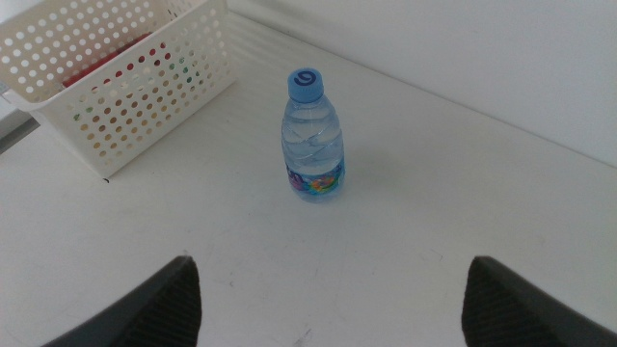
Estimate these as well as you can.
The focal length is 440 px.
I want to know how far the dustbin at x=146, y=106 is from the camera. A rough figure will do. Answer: 21 inches
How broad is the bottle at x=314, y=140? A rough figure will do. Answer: 2 inches
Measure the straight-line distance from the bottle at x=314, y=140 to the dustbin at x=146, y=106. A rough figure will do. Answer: 9 inches
